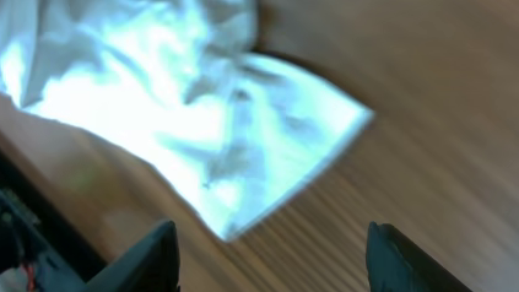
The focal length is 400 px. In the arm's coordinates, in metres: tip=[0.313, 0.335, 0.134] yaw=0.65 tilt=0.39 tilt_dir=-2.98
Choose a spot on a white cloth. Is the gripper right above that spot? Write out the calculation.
White cloth: pixel (60, 16)
Going straight down, the gripper lands at: (370, 99)
Offset right in the picture ≈ -0.198 m
Offset up in the picture ≈ 0.042 m
Picture right, in the arm's axes = (cos(yaw), sin(yaw)) = (cos(0.65), sin(0.65)) = (0.796, 0.605)
Picture up, in the arm's axes = (-sin(yaw), cos(yaw)) = (-0.605, 0.796)
Move = offset right * picture right + offset up * picture up = -0.198 * (0.796, 0.605) + 0.042 * (-0.605, 0.796) = (-0.183, -0.086) m
New position = tip + move = (0.313, 0.335) + (-0.183, -0.086) = (0.130, 0.249) m
Distance to move = sqrt((-0.183)^2 + (-0.086)^2) = 0.202 m
Lined up (within 0.02 m)? 0.202 >= 0.02, so no
